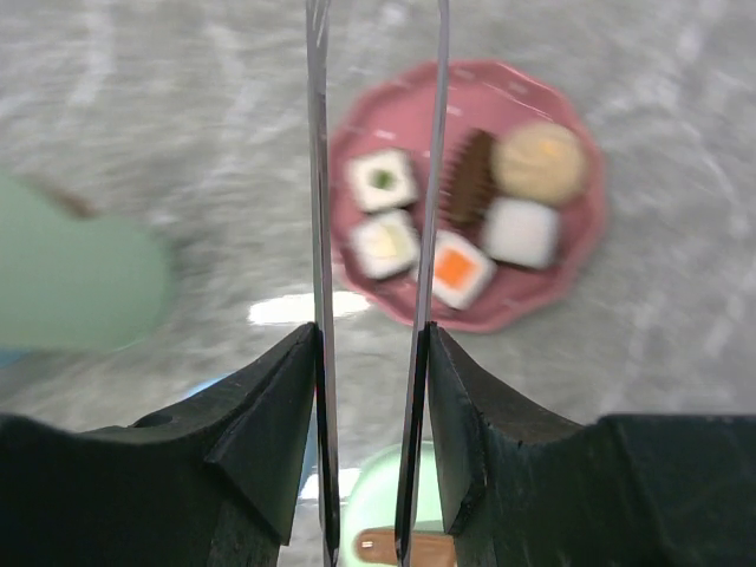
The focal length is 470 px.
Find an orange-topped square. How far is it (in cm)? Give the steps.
Position in the image: (455, 266)
Endpoints: (439, 257), (467, 278)
Size in pixels = √((467 − 439)² + (278 − 257)²) = 35 px
True size ≈ 2.3 cm
Distance from the camera = focal length × true size / size in pixels = 470 × 2.3 / 35 = 30.9 cm
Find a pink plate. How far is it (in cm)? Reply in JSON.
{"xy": [491, 97], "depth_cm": 33.8}
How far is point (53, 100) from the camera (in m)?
0.415
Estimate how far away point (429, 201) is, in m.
0.320
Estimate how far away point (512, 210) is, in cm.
29.8
